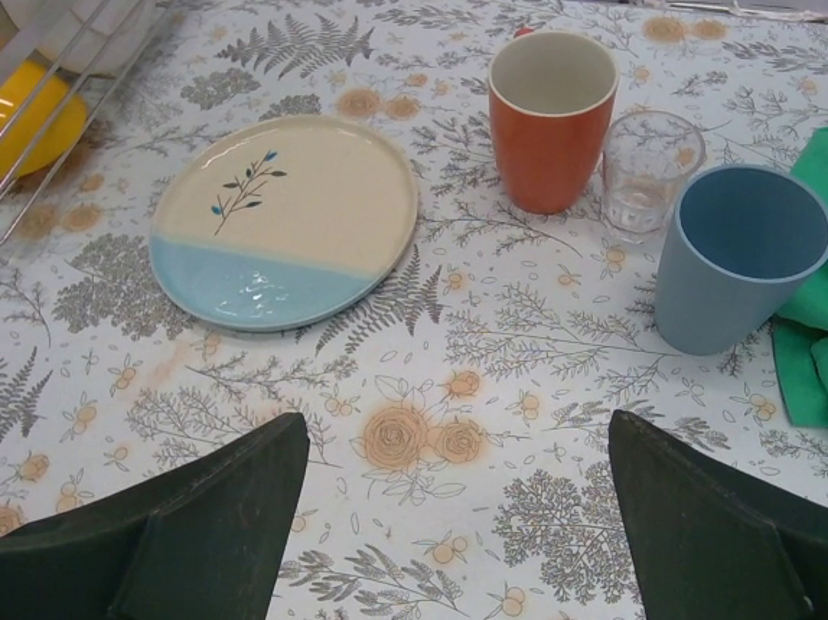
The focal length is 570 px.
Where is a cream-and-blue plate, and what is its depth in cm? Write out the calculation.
Location: (290, 217)
Opposite edges: (156, 275), (411, 173)
Span in the image = √((411 - 156)² + (275 - 173)²) = 275 px
Actual span ≈ 20.9 cm
Depth = focal length · actual span / span in the image = 570 · 20.9 / 275 = 43.3 cm
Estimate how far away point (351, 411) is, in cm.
36.8
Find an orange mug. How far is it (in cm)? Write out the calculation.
Location: (553, 78)
Opposite edges: (553, 31), (553, 212)
Span in the image = 212 - 31 = 181 px
Actual span ≈ 11.9 cm
Depth = focal length · actual span / span in the image = 570 · 11.9 / 181 = 37.5 cm
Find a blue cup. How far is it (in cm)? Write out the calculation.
Location: (752, 231)
Opposite edges: (657, 322), (798, 181)
Span in the image = √((798 - 657)² + (322 - 181)²) = 199 px
Actual span ≈ 11.0 cm
Depth = focal length · actual span / span in the image = 570 · 11.0 / 199 = 31.5 cm
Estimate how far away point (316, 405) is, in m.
0.371
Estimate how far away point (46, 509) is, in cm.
35.1
